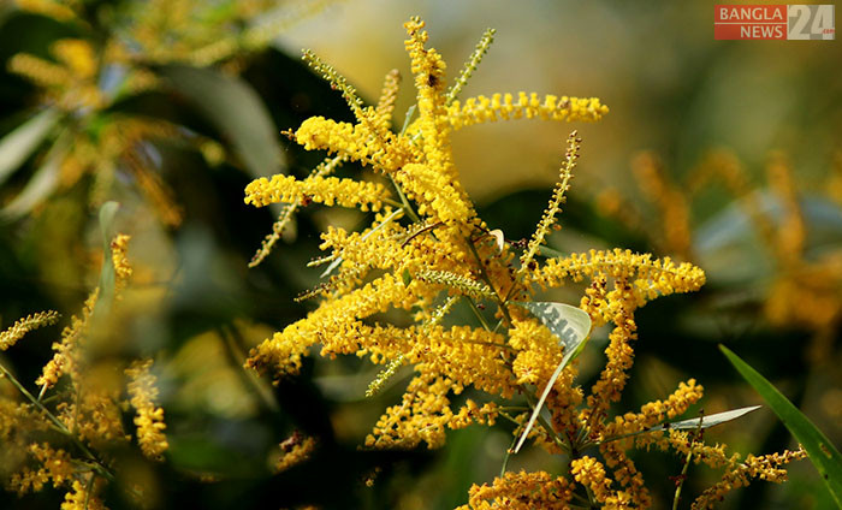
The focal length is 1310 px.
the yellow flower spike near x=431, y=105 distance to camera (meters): 0.513
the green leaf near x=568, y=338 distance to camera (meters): 0.477
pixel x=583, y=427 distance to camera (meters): 0.517
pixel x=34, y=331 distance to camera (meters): 0.533
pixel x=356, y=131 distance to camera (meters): 0.512
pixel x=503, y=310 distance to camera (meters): 0.514
